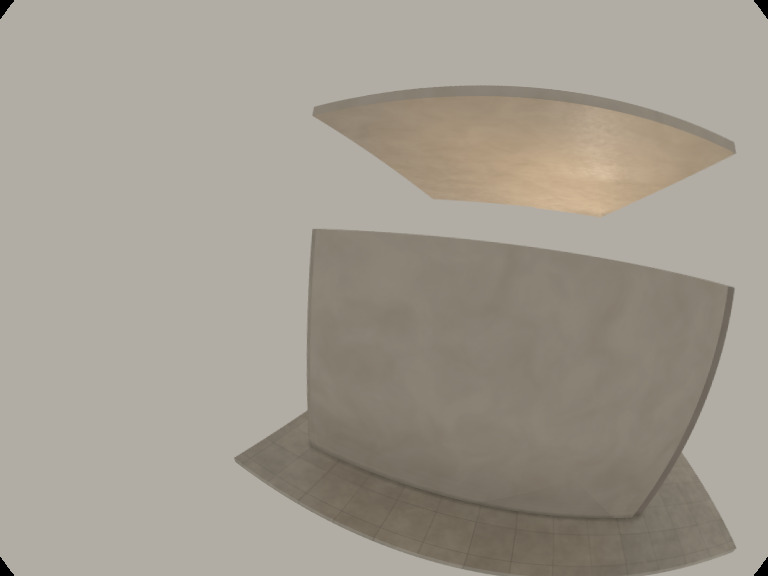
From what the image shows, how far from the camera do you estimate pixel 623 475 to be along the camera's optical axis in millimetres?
1129

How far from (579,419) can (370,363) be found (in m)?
1.413

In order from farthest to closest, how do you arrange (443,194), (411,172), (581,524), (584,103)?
(443,194) → (411,172) → (581,524) → (584,103)

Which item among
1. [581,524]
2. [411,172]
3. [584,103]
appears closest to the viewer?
[584,103]

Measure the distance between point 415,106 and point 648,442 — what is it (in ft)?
8.870

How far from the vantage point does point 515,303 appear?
4.673 feet

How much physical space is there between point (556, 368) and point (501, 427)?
503mm

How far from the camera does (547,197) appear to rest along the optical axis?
328.0cm

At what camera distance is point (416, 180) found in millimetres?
3596

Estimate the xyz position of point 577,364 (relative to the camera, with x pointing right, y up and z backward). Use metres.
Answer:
(1.089, -0.431, -1.292)

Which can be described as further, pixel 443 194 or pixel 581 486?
pixel 443 194

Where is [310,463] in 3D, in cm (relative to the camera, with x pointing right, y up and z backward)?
(-60.4, -144.3, -196.0)

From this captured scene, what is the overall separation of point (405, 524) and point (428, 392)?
3.198 ft

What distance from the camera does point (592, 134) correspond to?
1323 mm

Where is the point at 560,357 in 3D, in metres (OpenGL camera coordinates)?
(0.986, -0.388, -1.334)

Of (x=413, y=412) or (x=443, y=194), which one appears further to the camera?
(x=443, y=194)

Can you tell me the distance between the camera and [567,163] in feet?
6.409

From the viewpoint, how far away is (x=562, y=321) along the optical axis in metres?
1.319

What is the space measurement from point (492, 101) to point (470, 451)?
2.192 metres

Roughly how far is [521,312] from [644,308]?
768 millimetres

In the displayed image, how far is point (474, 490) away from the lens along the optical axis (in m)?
1.601

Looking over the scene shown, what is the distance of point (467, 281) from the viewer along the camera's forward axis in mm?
1526
